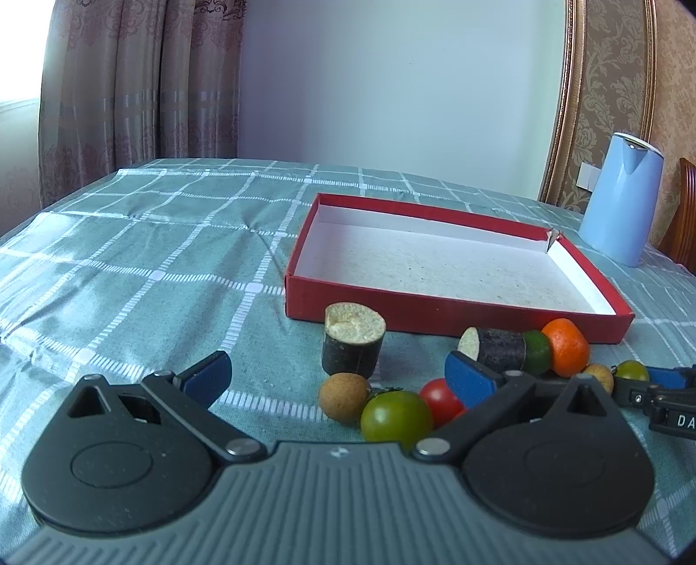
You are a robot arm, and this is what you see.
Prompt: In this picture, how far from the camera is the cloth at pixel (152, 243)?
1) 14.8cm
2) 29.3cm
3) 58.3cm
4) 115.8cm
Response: 2)

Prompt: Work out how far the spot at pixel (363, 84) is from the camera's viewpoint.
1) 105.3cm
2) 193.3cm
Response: 1)

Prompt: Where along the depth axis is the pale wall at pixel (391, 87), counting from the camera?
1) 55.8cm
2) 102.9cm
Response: 2)

